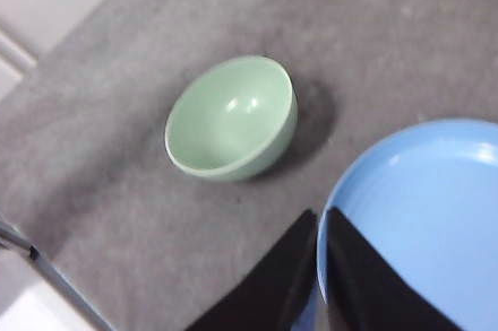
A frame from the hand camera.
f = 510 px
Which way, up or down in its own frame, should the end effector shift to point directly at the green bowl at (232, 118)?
down
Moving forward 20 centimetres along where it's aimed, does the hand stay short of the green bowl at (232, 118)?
yes
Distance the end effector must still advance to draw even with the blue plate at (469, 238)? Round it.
21 centimetres
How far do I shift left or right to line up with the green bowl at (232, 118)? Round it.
left 9 centimetres
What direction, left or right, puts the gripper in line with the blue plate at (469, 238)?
right
